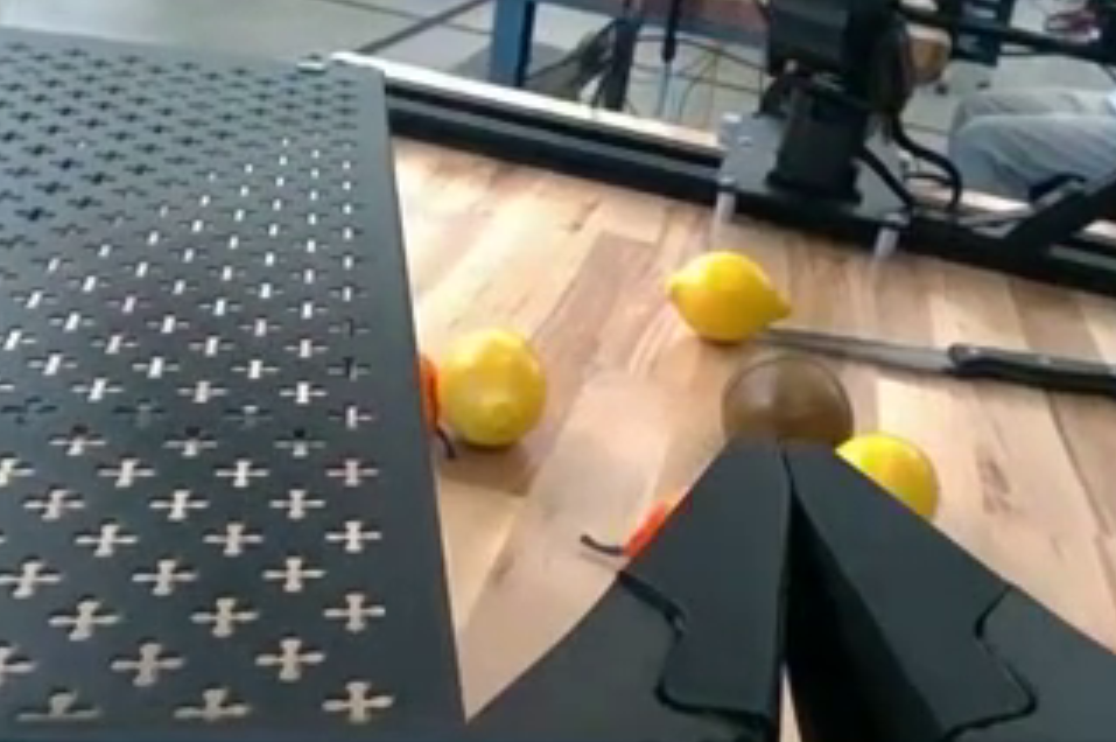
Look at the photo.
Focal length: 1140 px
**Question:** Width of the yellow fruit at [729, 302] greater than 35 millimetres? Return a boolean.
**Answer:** True

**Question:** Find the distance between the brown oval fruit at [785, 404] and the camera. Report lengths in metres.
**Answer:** The brown oval fruit at [785, 404] sits about 0.439 metres away.

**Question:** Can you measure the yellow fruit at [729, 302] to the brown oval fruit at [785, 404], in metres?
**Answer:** roughly 0.125 metres

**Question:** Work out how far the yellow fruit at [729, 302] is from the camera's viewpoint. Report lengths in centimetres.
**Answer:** The camera is 55.6 centimetres from the yellow fruit at [729, 302].

